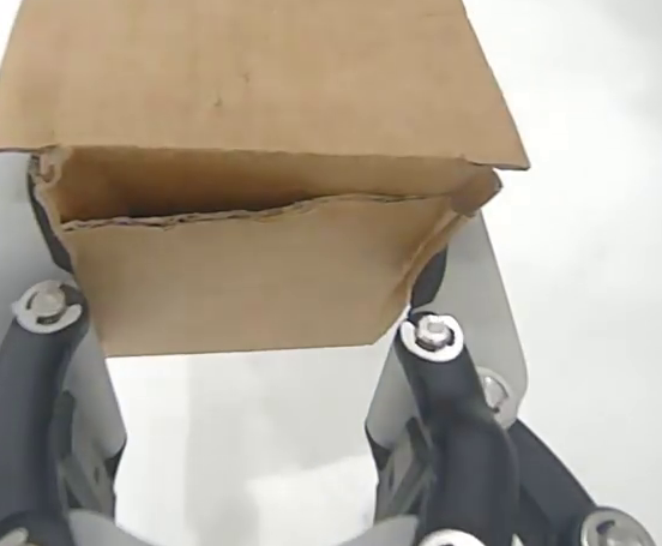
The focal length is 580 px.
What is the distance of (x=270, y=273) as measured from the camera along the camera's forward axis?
0.362 feet

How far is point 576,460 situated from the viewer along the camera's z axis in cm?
25.2

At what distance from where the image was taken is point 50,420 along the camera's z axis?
0.075m

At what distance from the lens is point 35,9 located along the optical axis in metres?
0.089

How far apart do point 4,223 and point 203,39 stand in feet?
0.150

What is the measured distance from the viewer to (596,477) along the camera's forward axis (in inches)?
9.83

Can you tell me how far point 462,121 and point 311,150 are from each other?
2.6cm

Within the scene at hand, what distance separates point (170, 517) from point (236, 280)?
0.172 metres

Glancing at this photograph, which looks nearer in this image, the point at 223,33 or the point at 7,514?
the point at 7,514

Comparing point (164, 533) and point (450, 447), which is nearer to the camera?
point (450, 447)

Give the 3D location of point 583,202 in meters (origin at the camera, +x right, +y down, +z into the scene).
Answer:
(0.123, -0.035, 0.297)

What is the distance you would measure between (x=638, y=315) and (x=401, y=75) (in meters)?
0.222

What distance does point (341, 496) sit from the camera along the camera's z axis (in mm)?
246

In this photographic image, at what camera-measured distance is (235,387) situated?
0.864 feet

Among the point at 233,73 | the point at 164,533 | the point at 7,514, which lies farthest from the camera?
the point at 164,533

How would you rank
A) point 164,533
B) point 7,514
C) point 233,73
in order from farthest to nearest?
point 164,533
point 233,73
point 7,514

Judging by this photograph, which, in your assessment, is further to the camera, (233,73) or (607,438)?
(607,438)

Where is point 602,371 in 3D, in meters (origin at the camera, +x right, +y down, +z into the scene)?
(0.113, 0.040, 0.265)

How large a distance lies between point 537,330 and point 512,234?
0.048 m

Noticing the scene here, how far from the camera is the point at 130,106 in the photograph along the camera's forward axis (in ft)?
0.274

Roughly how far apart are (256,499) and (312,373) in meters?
0.057

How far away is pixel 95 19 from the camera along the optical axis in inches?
3.56

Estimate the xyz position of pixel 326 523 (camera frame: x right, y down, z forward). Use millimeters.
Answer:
(-2, 99, 243)
